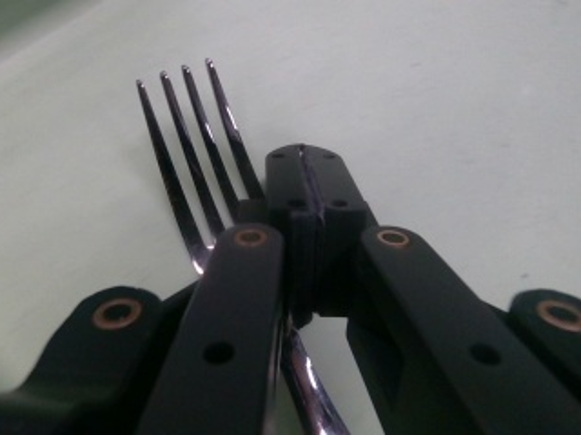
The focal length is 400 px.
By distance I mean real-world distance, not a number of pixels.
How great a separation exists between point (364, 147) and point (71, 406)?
0.10m

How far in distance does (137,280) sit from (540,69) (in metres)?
0.15

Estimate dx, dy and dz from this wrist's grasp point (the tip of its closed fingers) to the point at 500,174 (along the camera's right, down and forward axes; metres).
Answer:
(0.068, -0.009, 0.023)

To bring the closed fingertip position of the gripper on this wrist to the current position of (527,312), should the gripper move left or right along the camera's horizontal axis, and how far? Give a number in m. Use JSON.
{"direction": "right", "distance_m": 0.038}

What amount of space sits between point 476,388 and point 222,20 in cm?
10.4

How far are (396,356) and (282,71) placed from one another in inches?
3.18

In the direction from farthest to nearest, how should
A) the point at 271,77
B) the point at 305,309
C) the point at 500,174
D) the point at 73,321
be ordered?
1. the point at 500,174
2. the point at 271,77
3. the point at 305,309
4. the point at 73,321

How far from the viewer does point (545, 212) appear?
5.32 inches

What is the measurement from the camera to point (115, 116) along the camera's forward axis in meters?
0.10

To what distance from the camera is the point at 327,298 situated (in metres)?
0.09

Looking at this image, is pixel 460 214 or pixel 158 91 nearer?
pixel 158 91

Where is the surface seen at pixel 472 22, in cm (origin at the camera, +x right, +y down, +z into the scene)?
(6.0, -6.4, 13.2)

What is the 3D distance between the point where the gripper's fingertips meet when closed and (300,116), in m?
0.03

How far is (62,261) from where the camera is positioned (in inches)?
3.60

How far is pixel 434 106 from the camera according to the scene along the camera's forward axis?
4.94 inches

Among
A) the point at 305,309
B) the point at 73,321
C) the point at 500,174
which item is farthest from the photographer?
the point at 500,174

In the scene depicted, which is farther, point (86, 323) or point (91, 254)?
point (91, 254)

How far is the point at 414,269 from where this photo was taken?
0.07 meters

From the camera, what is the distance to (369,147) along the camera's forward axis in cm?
11.8

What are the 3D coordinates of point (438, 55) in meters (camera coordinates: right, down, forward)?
(0.047, -0.052, 0.127)

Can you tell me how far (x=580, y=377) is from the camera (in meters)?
0.05

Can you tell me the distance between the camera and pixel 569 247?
0.449 ft

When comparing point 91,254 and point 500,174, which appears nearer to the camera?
point 91,254

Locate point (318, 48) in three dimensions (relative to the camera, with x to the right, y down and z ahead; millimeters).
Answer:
(8, -49, 115)

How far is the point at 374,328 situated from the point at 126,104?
0.262ft

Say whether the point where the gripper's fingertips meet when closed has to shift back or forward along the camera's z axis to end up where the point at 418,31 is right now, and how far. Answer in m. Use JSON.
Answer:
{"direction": "forward", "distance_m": 0.018}

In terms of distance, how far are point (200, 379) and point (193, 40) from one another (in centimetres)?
8.9
